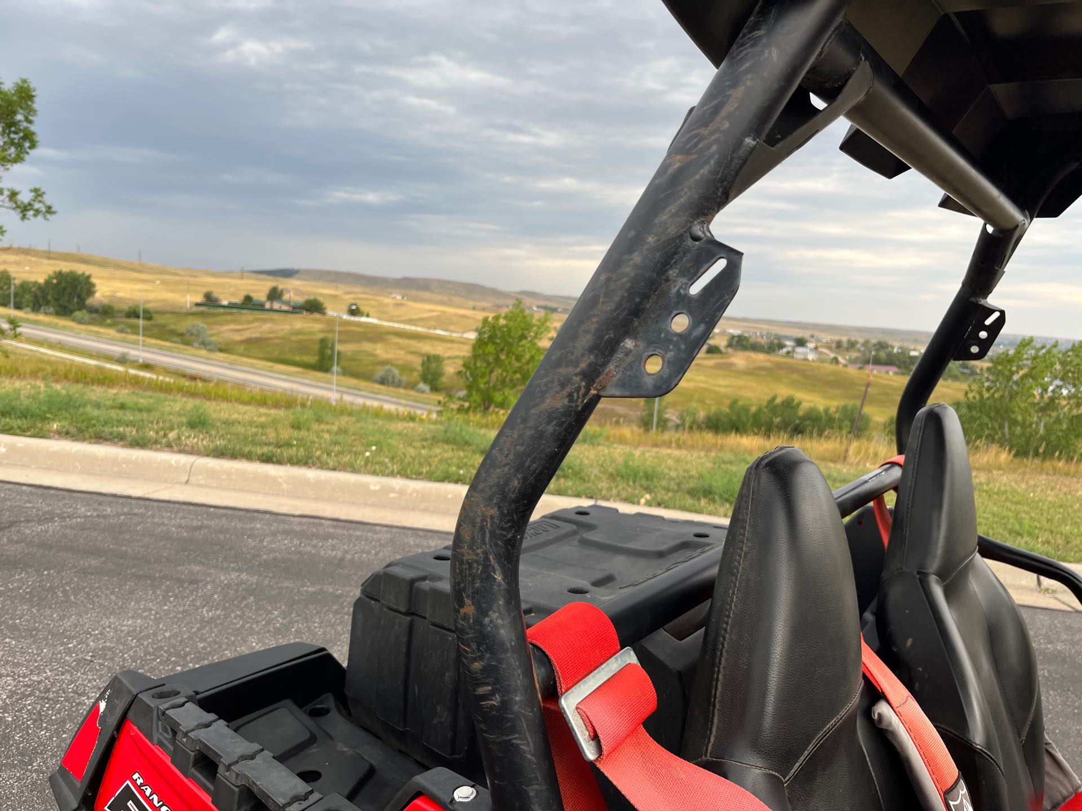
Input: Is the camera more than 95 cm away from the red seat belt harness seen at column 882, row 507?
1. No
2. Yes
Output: 2.
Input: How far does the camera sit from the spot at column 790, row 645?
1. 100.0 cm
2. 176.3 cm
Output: 2.
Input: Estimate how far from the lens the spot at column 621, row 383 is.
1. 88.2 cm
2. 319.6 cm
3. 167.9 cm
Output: 3.
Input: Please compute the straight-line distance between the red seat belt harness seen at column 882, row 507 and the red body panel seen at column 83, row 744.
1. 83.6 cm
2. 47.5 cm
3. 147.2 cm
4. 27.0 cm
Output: 3.
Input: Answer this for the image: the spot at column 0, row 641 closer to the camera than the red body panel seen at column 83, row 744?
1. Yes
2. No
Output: 2.
